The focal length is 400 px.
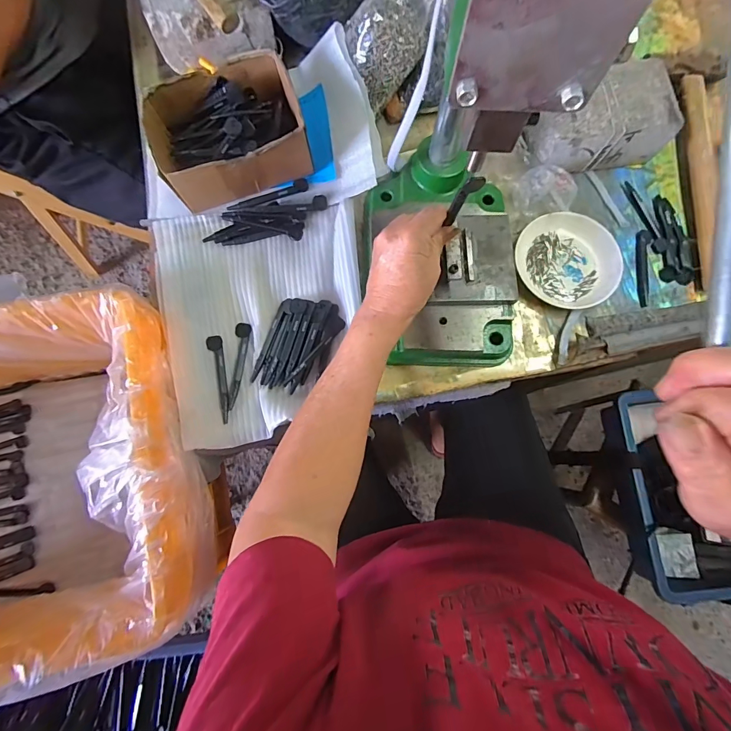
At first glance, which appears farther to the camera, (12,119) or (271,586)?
(12,119)

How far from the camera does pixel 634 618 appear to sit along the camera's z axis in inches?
10.26

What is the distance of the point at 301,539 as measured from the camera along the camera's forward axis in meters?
0.278

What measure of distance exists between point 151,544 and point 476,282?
1.323 ft

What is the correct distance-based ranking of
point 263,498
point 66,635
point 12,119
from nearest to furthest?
point 263,498 < point 66,635 < point 12,119

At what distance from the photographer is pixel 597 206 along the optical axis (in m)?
0.491

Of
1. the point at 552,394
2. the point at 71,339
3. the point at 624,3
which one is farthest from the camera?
the point at 552,394

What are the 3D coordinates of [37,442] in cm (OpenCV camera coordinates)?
(-44.6, 10.5, 53.7)

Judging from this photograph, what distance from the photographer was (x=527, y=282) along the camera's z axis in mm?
457

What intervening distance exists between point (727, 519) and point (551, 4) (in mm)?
236

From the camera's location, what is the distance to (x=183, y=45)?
1.566ft

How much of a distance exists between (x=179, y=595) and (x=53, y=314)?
12.23 inches

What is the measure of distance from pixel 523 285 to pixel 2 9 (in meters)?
0.669

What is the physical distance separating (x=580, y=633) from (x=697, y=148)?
1.878 ft

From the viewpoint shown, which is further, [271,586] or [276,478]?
[276,478]

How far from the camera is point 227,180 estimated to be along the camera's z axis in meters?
0.434

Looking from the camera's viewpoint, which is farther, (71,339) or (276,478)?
(71,339)

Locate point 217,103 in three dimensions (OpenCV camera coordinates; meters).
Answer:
(-0.169, -0.299, 0.450)

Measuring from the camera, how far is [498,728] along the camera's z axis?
0.180 meters

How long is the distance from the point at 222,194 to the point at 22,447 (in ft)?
1.475

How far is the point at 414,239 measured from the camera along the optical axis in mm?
325

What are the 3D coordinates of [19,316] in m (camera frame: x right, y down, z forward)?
(-0.354, -0.050, 0.405)

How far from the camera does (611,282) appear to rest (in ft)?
1.483
